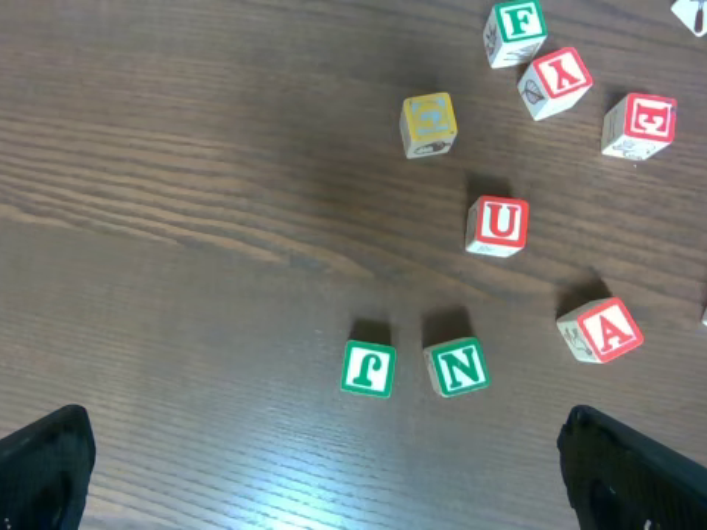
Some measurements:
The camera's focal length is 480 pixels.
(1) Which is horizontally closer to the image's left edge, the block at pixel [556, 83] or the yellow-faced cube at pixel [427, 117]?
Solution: The yellow-faced cube.
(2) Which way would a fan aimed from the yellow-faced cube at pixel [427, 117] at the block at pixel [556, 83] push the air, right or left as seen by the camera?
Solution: Right.
